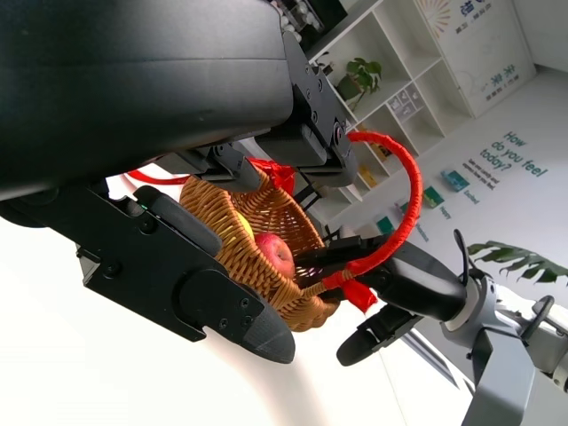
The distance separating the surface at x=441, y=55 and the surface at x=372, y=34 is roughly 700 millimetres.
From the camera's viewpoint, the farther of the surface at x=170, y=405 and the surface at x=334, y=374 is the surface at x=334, y=374.
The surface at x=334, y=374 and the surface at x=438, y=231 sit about 3116 millimetres from each other.
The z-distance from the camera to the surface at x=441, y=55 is 3350 millimetres.
